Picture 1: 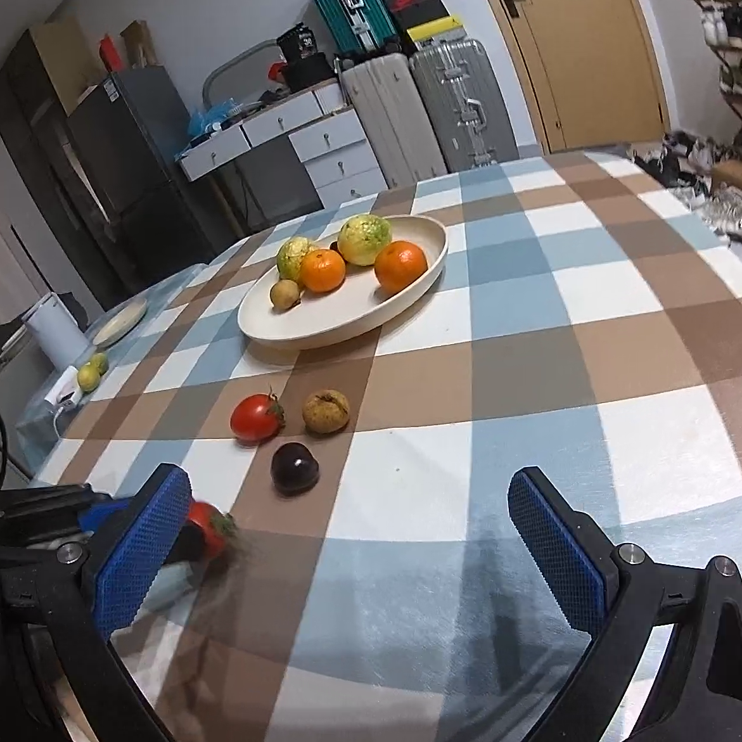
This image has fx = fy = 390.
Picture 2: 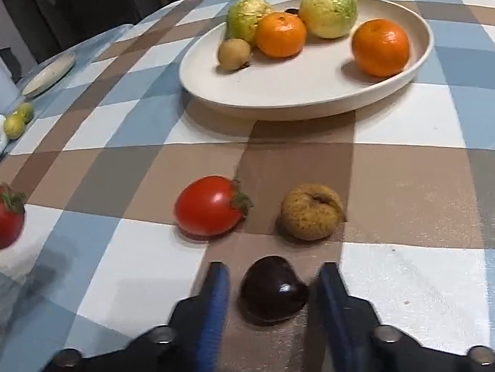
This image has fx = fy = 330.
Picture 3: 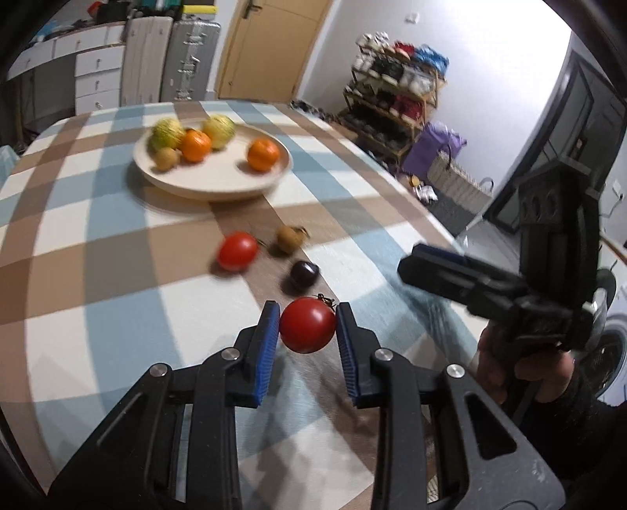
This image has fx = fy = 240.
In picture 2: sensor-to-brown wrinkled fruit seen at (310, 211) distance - 137 mm.
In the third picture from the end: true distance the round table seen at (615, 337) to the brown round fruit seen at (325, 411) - 177 mm.
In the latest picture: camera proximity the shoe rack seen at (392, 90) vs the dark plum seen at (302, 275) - The dark plum.
